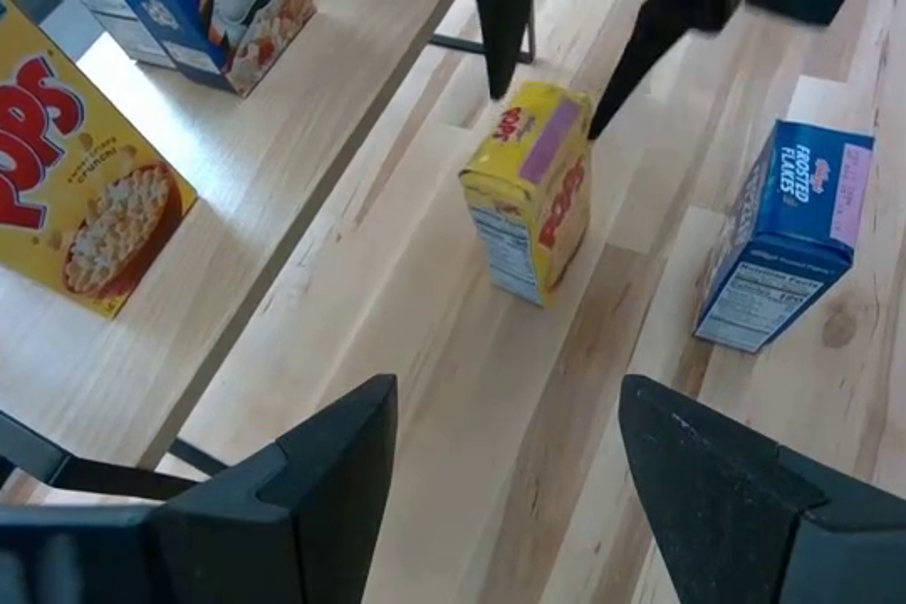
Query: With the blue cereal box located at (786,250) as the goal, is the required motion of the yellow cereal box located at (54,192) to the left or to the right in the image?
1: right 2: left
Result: 1
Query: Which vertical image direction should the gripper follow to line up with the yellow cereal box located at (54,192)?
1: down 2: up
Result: 2
